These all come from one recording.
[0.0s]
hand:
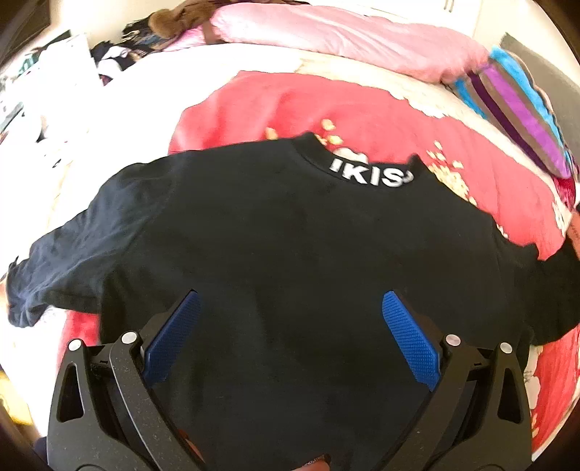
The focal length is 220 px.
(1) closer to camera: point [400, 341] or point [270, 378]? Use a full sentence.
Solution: Comparing point [400, 341] with point [270, 378], the nearer to the camera is point [400, 341].
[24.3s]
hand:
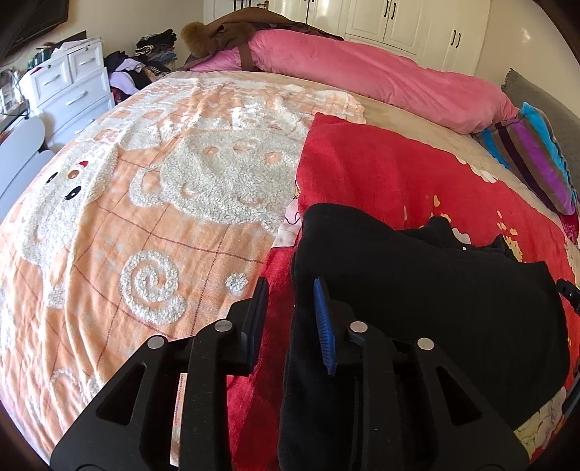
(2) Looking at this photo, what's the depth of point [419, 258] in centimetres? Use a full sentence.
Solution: The estimated depth of point [419, 258] from the camera is 14.4 cm.
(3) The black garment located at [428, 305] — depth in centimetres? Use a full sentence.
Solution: The scene depth at the black garment located at [428, 305] is 12.5 cm.
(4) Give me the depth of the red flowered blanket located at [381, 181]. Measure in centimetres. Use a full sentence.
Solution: The scene depth at the red flowered blanket located at [381, 181] is 23.4 cm.
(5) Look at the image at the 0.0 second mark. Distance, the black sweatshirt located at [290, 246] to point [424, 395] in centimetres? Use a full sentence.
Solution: Measured in 3D, the distance from the black sweatshirt located at [290, 246] to point [424, 395] is 16.1 cm.
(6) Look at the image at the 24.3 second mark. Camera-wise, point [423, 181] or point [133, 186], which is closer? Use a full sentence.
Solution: Comparing how far point [423, 181] and point [133, 186] are from the camera, the nearer is point [133, 186].
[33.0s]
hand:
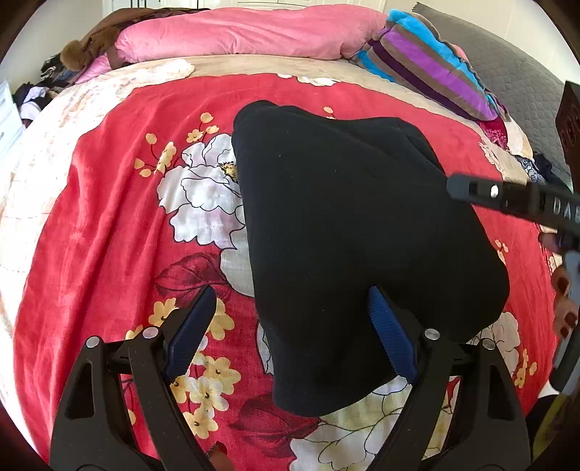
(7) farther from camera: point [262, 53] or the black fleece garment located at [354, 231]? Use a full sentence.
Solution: For point [262, 53] versus the black fleece garment located at [354, 231], the deeper object is point [262, 53].
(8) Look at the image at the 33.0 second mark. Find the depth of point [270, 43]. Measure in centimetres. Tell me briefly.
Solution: Point [270, 43] appears at a camera distance of 47.6 cm.
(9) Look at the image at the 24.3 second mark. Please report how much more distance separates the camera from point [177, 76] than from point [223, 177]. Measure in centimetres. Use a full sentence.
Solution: The depth of point [177, 76] exceeds that of point [223, 177] by 34.0 cm.
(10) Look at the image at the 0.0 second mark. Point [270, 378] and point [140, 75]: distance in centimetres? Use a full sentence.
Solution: Taking depth into account, point [270, 378] and point [140, 75] are 76.1 cm apart.
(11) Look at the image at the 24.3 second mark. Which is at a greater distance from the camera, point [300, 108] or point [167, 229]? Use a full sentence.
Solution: Of point [300, 108] and point [167, 229], the camera is farther from point [300, 108].
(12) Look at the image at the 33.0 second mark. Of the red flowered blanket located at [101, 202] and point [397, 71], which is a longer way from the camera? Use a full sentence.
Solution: Of the red flowered blanket located at [101, 202] and point [397, 71], the one with the larger depth is point [397, 71].
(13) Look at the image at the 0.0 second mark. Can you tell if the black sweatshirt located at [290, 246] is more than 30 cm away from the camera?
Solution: No
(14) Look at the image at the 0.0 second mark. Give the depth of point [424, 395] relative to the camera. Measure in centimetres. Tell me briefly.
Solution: Point [424, 395] is at a depth of 11.0 cm.
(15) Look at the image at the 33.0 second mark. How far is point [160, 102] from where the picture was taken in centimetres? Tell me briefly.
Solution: The scene depth at point [160, 102] is 24.0 cm.
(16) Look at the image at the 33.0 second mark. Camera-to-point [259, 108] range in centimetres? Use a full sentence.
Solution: Relative to the camera, point [259, 108] sits at a depth of 19.4 cm.
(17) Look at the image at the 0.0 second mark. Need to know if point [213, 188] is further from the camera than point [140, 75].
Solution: No
